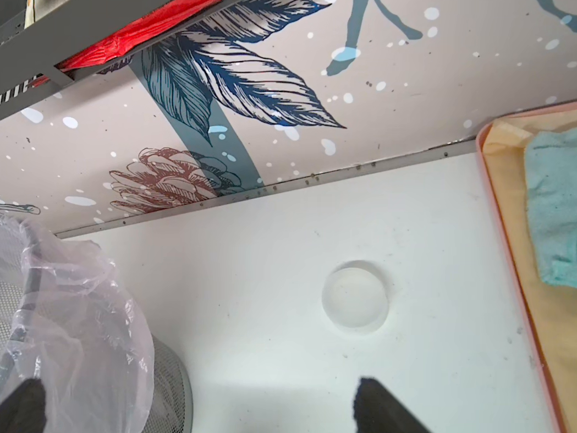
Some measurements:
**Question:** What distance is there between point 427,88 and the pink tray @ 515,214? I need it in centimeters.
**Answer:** Roughly 15.7 cm.

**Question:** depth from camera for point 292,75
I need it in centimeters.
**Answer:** Estimated at 46.6 cm.

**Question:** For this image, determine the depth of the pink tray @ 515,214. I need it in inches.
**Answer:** Somewhere near 17.4 in.

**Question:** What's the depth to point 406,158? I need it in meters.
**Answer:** It's roughly 0.551 m from the lens.

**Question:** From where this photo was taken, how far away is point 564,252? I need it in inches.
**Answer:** Its depth is about 15.4 in.

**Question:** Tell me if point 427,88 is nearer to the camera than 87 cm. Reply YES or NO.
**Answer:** YES

